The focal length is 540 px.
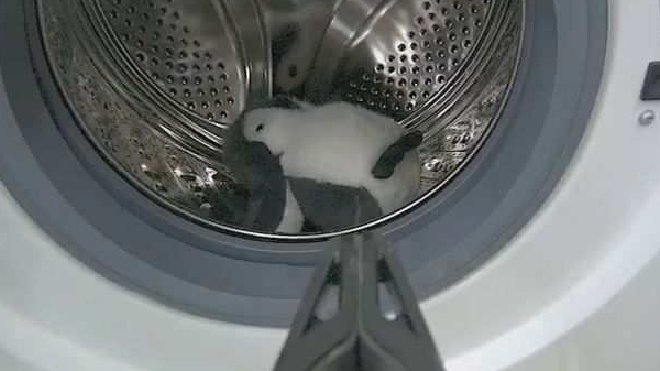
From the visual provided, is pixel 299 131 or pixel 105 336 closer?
pixel 105 336

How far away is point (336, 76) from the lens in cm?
68.7

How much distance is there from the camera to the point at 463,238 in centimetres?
34.8

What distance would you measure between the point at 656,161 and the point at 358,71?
16.81 inches

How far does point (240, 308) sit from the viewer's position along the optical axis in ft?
1.23

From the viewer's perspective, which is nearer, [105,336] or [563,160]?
[563,160]

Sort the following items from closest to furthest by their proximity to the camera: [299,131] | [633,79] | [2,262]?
[633,79] < [2,262] < [299,131]

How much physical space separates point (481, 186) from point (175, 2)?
0.45 metres

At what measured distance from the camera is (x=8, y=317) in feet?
1.20

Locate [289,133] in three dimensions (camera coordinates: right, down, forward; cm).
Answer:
(-4.3, -5.4, 58.3)

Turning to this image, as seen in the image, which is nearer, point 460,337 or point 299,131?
point 460,337

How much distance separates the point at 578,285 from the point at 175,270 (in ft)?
0.91

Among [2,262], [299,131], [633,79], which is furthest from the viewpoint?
[299,131]

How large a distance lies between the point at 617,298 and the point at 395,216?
0.17 metres

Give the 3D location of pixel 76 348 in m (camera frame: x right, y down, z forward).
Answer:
(-0.179, 0.115, 0.384)

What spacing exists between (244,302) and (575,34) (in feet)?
0.87

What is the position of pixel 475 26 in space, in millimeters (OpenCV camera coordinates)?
(177, -193, 657)

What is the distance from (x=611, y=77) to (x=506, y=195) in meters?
0.09

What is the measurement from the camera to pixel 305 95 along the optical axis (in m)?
0.69

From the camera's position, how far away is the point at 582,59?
0.914 ft

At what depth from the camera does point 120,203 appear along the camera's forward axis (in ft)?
1.28

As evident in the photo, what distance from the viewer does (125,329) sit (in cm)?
38.0

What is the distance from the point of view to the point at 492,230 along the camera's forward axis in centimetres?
34.0
